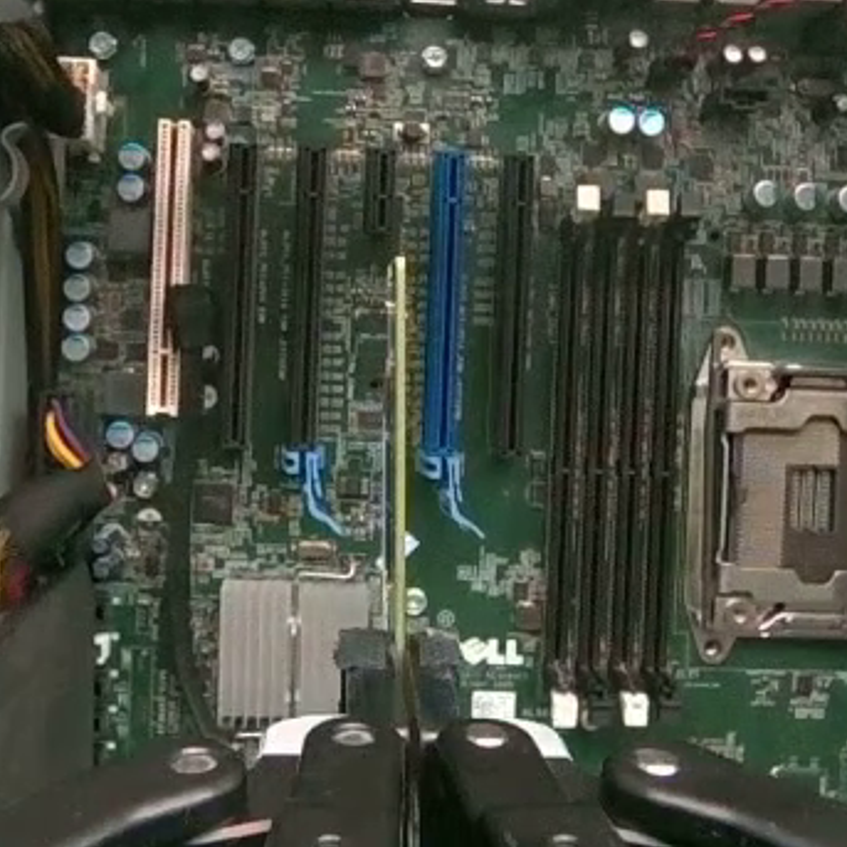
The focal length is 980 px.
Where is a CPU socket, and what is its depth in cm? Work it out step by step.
Location: (811, 460)
Endpoints: (808, 637), (812, 368)
Span in pixels = √((812 − 808)² + (637 − 368)²) = 269 px
Real span ≈ 8.2 cm
Depth = focal length × real span / span in pixels = 980 × 8.2 / 269 = 29.9 cm
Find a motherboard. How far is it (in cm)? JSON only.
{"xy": [524, 342], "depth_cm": 29.0}
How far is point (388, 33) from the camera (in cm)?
29.5
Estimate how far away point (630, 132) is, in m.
0.30
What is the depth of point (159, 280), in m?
0.28
